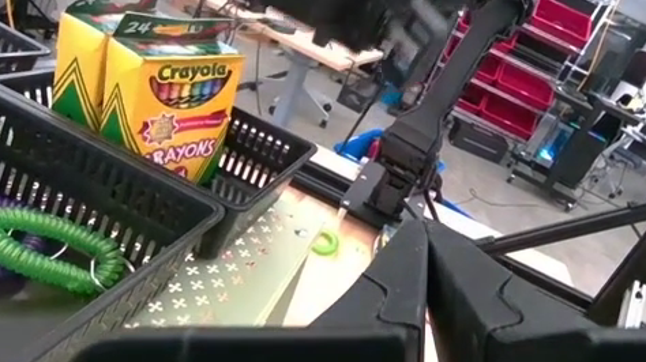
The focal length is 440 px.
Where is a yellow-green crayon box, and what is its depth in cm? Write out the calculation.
Position in the image: (173, 70)
Endpoints: (105, 89), (234, 102)
Apparent size = √((234 − 105)² + (102 − 89)²) = 130 px
Real size ≈ 7.7 cm
Distance = focal length × real size / apparent size = 440 × 7.7 / 130 = 26.1 cm
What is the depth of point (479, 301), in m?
0.07
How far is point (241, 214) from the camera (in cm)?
23.9
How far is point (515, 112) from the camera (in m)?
4.02
